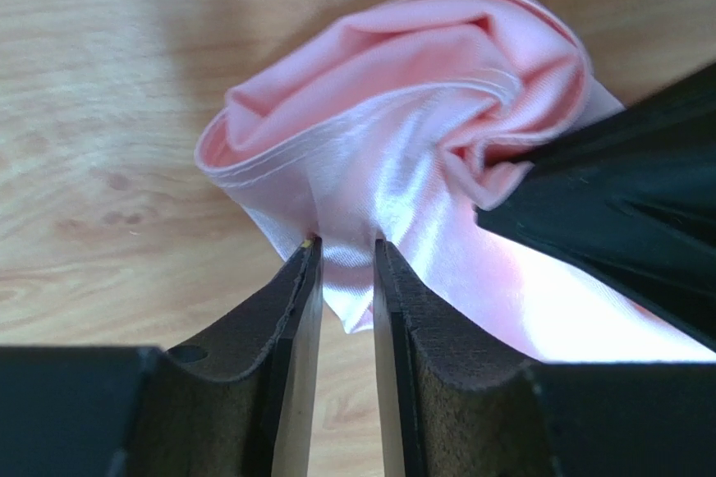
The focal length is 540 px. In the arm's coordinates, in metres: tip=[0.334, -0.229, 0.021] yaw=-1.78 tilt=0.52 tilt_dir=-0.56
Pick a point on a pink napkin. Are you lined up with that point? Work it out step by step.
Pink napkin: pixel (355, 145)
Going straight down, the gripper lands at: (348, 254)
Offset right in the picture ≈ 0.001 m
Offset up in the picture ≈ 0.034 m
Picture right, in the arm's axes = (cos(yaw), sin(yaw)) = (cos(-1.78), sin(-1.78)) = (-0.208, -0.978)
Picture up, in the arm's axes = (-sin(yaw), cos(yaw)) = (0.978, -0.208)
Move = offset right × picture right + offset up × picture up = 0.001 × (-0.208, -0.978) + 0.034 × (0.978, -0.208) = (0.033, -0.008) m
Target = tip + move = (0.334, -0.229) + (0.033, -0.008) = (0.367, -0.237) m
Length of the move = √(0.033² + (-0.008)²) = 0.034 m
Lined up (within 0.02 m)? 0.034 ≥ 0.02, so no
